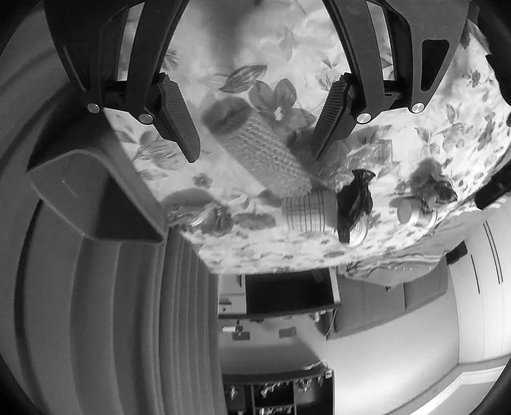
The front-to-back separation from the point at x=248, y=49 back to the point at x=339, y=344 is 55.4 in.
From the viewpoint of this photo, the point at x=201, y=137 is 8.0 in away.
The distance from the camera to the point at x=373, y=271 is 56.8 in.
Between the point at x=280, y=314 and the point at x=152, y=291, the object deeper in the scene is the point at x=280, y=314.
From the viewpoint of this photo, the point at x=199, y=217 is 10.9 in away.
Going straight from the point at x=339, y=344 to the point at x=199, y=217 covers 82.7 in.
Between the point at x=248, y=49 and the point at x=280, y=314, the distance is 59.8 in.
